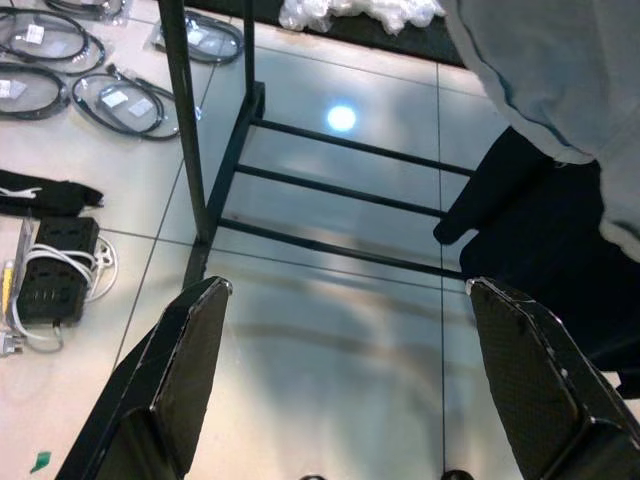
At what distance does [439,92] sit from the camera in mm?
1071

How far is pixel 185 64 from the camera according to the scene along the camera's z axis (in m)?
0.370

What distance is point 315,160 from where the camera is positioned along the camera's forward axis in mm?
889

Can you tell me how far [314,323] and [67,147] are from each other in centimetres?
62.8

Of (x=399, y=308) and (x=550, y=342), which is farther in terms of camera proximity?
(x=399, y=308)

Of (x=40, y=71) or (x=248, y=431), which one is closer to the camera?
(x=248, y=431)

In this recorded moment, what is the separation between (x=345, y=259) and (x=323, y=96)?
0.420 metres

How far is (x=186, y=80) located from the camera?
0.385 metres

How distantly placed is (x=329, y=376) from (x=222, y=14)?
936 millimetres

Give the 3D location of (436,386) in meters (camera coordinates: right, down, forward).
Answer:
(0.214, 0.280, 0.757)

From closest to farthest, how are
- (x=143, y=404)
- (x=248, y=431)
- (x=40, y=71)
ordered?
(x=143, y=404) → (x=248, y=431) → (x=40, y=71)

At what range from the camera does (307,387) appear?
0.720m

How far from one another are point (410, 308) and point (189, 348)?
765mm

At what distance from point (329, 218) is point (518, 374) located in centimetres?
76.5

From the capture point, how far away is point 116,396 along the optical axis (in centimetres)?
6.8

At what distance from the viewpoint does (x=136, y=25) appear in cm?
99.1

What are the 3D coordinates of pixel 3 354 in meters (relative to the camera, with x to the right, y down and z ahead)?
(-0.523, 0.192, 0.661)

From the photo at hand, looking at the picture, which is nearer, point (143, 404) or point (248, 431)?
point (143, 404)

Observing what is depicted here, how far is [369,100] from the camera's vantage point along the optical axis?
1.007m

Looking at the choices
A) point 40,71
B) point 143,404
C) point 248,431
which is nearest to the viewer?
point 143,404

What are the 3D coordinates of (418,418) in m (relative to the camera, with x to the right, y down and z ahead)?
(0.174, 0.328, 0.729)

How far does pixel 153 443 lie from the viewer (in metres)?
0.069

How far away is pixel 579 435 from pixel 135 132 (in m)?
0.952
